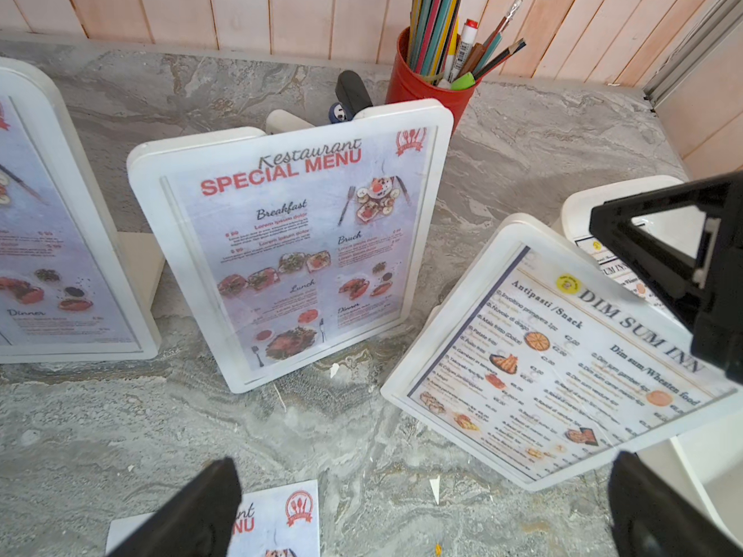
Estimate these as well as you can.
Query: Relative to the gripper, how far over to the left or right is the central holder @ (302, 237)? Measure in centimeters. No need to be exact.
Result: 7 cm to the left
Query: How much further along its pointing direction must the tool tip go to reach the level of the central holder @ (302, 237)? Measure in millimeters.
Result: 148 mm
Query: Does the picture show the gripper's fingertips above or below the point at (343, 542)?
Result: above
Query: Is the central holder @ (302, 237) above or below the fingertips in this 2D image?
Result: above
